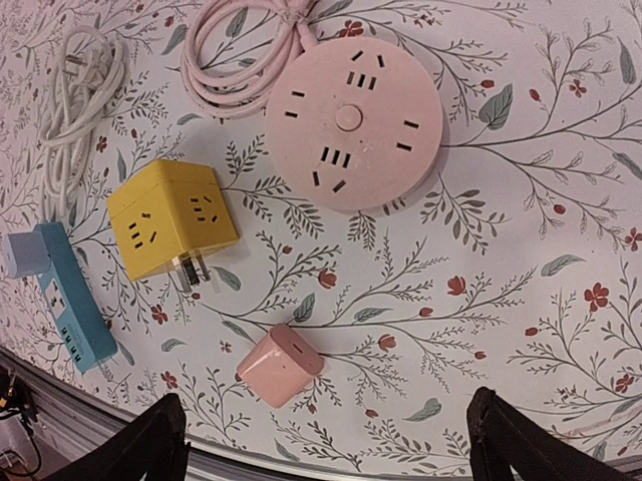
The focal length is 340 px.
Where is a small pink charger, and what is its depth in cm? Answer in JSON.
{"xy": [282, 365], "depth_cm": 20.3}
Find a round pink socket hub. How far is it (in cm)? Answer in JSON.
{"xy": [355, 120], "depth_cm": 17.4}
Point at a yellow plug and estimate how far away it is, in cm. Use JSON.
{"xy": [168, 214], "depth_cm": 17.9}
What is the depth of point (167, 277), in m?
0.257
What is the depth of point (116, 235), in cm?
19.4
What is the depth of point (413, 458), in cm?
21.2
